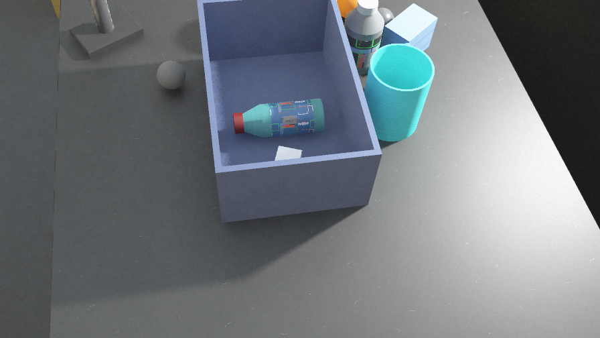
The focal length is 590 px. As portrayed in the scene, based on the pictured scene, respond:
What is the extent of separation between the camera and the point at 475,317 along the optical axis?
73.1cm

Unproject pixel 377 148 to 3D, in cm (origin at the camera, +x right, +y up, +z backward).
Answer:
(9.4, 2.5, -71.8)

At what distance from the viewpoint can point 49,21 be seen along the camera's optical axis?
2109mm

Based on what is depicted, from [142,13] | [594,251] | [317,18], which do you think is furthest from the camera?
[142,13]

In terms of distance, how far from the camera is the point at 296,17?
0.900 meters

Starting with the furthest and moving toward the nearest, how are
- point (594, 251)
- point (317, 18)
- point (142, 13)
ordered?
point (142, 13)
point (317, 18)
point (594, 251)

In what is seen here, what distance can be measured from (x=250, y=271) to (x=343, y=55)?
32.1 cm

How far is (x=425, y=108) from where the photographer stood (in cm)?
91.5

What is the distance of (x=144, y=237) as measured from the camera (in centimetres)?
77.0

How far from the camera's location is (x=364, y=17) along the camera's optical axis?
2.848 ft

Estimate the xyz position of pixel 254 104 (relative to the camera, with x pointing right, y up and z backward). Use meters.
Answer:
(-0.069, 0.097, -0.899)

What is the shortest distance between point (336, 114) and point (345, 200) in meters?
0.162

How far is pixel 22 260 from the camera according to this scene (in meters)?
1.601

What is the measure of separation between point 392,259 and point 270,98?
31.0 cm

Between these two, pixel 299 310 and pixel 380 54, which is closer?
pixel 299 310

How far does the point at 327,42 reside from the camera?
92.1cm

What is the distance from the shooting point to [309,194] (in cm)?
76.5

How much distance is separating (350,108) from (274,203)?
0.562 ft

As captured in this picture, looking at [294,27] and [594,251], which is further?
[294,27]

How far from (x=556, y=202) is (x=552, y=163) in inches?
2.69

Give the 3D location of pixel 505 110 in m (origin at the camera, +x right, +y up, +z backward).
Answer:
(0.319, 0.090, -0.919)

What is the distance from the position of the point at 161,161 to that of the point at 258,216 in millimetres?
165
